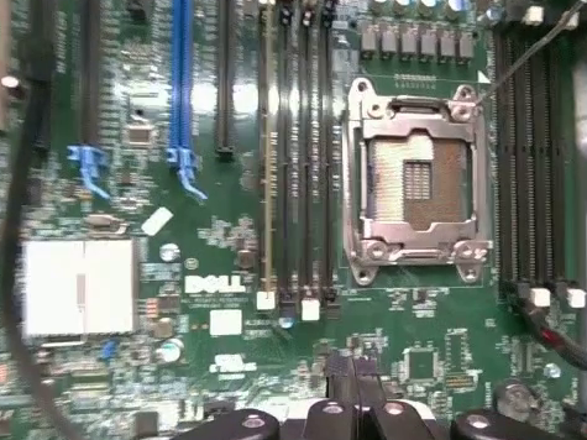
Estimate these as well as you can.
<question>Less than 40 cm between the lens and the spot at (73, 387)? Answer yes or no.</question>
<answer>yes</answer>
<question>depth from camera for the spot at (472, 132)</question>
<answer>24.4 cm</answer>
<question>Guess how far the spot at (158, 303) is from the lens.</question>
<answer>22.8 cm</answer>
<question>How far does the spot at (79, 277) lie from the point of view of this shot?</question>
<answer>22.0 cm</answer>
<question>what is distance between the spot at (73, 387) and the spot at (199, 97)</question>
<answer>14.4 cm</answer>
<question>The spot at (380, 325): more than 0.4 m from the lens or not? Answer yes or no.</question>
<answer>no</answer>
